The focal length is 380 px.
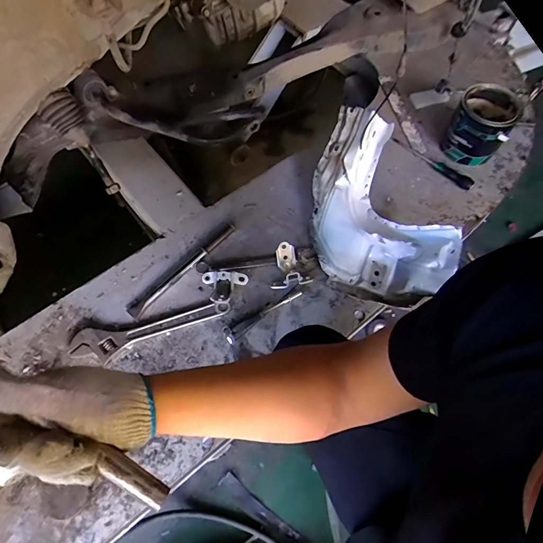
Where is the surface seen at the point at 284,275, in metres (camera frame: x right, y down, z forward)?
(0.032, 0.011, 0.951)

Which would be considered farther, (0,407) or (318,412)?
(318,412)

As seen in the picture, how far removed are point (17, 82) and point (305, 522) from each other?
127.4 cm

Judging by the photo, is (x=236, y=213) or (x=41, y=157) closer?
(x=41, y=157)

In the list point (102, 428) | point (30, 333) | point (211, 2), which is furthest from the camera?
point (30, 333)

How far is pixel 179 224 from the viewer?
1016mm

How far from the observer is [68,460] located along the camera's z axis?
31.6cm

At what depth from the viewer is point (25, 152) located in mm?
723

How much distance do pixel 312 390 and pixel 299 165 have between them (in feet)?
2.60

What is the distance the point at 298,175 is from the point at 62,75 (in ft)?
2.18

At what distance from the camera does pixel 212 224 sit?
100.2 cm

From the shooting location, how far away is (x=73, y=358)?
84.9 centimetres

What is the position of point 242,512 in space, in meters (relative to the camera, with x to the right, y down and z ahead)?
(-0.090, 0.738, 1.173)

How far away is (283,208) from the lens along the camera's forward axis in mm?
1035

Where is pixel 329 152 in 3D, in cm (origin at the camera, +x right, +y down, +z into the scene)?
(15.5, -31.7, 101.6)

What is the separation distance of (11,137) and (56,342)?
1.609 feet

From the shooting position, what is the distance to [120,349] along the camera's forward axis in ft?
2.78

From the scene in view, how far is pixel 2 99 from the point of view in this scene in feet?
1.63

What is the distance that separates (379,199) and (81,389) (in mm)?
914

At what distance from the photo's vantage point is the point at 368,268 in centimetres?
93.5

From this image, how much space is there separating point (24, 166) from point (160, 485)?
63.6 centimetres

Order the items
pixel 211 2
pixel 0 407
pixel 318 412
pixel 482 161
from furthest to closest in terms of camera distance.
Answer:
pixel 482 161, pixel 211 2, pixel 318 412, pixel 0 407

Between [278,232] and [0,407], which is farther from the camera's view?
[278,232]
